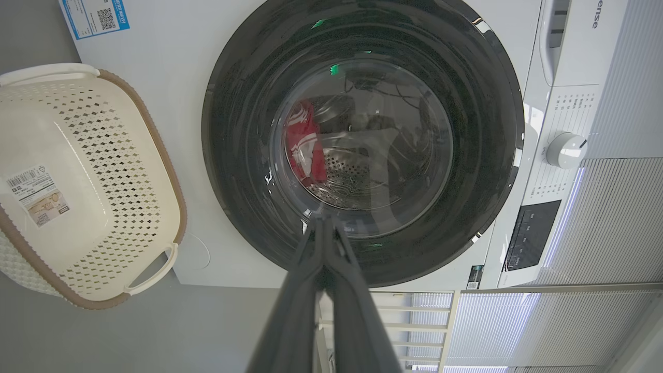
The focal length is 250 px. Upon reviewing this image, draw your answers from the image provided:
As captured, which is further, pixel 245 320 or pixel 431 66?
pixel 245 320

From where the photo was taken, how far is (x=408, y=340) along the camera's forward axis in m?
1.376

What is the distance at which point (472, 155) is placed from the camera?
1.150ft

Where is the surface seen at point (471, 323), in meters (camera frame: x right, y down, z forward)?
(0.776, 0.794, 1.357)

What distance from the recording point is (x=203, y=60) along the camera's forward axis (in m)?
0.339

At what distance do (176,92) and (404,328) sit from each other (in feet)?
4.789

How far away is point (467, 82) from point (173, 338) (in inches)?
29.69

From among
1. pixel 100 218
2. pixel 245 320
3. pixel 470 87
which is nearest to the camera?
pixel 470 87

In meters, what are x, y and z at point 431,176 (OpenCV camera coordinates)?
(0.159, -0.004, 0.397)

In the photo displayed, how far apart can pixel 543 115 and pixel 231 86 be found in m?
0.417

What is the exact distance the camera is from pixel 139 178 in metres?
0.403

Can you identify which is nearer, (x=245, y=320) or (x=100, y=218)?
(x=100, y=218)

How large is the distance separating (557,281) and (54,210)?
1858 millimetres

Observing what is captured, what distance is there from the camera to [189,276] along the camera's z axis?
0.536 m

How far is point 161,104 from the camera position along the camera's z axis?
0.374 meters

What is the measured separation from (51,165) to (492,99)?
59.5cm

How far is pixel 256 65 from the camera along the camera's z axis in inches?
12.24

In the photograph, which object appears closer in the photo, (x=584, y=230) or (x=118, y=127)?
(x=118, y=127)

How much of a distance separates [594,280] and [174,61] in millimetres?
1927

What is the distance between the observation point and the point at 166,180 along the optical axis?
1.345 ft

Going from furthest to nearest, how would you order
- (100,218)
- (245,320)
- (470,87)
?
(245,320) > (100,218) > (470,87)

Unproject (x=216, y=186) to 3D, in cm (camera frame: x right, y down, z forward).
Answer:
(-17.8, 1.1, 38.9)

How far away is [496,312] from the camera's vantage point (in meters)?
1.327
